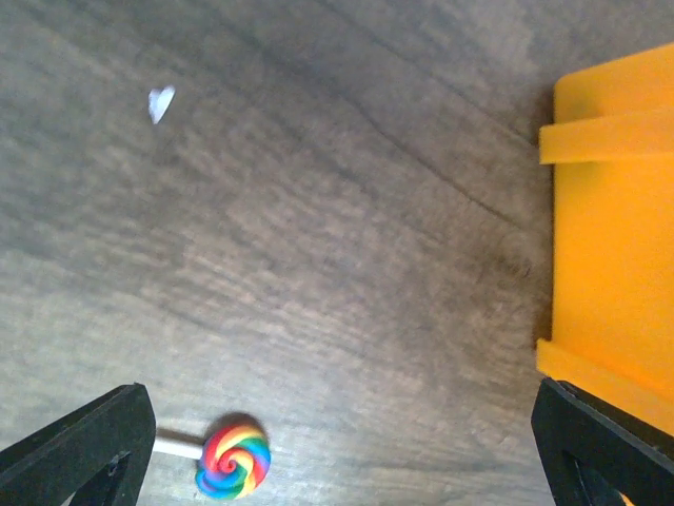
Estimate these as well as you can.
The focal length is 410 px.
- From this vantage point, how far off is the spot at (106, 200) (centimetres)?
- The spot at (106, 200) is at a depth of 12.6 cm.
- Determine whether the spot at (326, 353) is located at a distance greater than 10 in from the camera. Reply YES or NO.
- NO
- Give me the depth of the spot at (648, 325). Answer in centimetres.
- The estimated depth of the spot at (648, 325) from the camera is 13.6 cm.
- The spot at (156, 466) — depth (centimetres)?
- The camera sees the spot at (156, 466) at a depth of 14.2 cm.
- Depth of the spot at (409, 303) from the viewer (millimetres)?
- From the viewpoint of this photo, the spot at (409, 303) is 162 mm away.
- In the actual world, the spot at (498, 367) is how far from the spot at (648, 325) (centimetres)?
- Going straight from the spot at (498, 367) to the spot at (648, 325) covers 6.1 cm.
